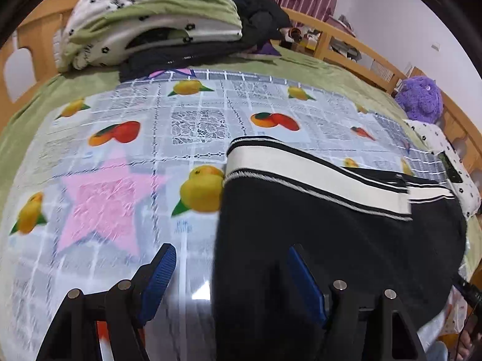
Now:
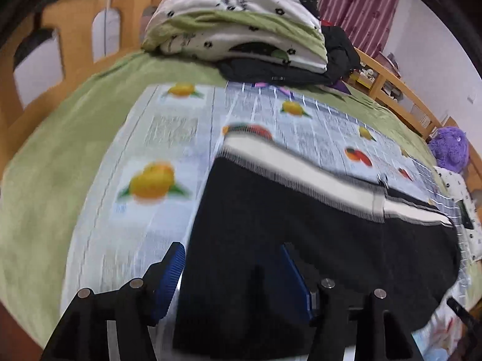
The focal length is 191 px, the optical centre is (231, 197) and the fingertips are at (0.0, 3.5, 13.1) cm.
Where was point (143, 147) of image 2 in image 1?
[30, 179]
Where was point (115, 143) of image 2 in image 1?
[14, 182]
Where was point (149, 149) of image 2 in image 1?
[34, 180]
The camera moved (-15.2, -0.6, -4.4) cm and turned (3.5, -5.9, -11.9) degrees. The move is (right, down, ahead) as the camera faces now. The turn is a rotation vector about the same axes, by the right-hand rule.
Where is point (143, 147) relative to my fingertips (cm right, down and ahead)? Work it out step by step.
In image 1: (30, 179)
Lens distortion: too large to triangulate
Depth by eye: about 23.7 cm
Right of the camera: about -12.2 cm
Down from the camera: about -6.9 cm
From the fingertips = (right, down, depth) - fingertips = (-12.2, -6.9, 23.7) - (0.0, 3.5, 13.1) = (-12.2, -10.4, 10.6) cm
Between the fingers? no
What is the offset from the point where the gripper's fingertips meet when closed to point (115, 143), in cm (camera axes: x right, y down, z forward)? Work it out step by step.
In image 1: (14, 182)
Lens distortion: too large to triangulate
Depth by eye: about 23.0 cm
Right of the camera: about -16.8 cm
Down from the camera: about -7.7 cm
From the fingertips = (right, down, depth) - fingertips = (-16.8, -7.7, 23.0) - (0.0, 3.5, 13.1) = (-16.8, -11.2, 9.9) cm
Between the fingers? no
